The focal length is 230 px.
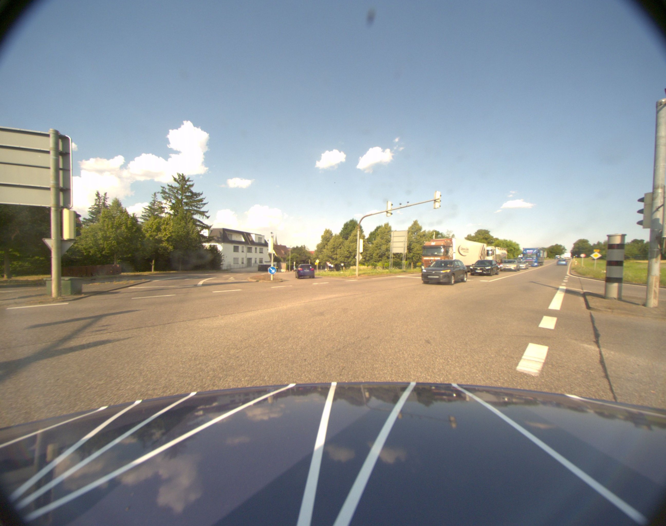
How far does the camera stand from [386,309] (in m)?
8.12

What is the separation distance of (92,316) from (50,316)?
1.27m

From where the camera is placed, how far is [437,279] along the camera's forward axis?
1486 centimetres

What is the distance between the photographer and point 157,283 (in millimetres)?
17016

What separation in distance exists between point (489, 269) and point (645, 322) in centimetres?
1821

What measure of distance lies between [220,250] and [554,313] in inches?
2028

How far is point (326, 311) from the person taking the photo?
7.95m

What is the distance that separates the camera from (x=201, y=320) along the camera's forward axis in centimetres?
653

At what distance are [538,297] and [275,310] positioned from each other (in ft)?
38.4

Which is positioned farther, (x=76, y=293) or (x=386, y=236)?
(x=386, y=236)

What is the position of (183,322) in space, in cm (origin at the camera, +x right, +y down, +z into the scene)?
(-413, 156, 640)

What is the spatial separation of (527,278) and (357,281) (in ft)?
52.3

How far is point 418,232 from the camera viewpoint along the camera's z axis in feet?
146

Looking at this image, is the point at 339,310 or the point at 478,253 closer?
the point at 339,310

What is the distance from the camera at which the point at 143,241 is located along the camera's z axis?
2730 centimetres

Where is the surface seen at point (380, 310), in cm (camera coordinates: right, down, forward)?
(158, 154, 802)

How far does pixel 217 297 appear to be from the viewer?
10.8m

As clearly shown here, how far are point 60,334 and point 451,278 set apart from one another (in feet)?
53.7

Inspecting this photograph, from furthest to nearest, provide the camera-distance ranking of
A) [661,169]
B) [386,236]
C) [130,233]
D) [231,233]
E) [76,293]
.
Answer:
[231,233]
[386,236]
[130,233]
[76,293]
[661,169]

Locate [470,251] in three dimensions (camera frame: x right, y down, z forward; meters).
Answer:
(16.56, -1.75, 28.49)

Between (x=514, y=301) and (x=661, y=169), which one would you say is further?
(x=514, y=301)

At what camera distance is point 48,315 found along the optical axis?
7111 mm

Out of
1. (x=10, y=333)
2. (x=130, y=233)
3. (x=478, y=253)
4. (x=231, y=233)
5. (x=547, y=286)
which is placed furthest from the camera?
(x=231, y=233)
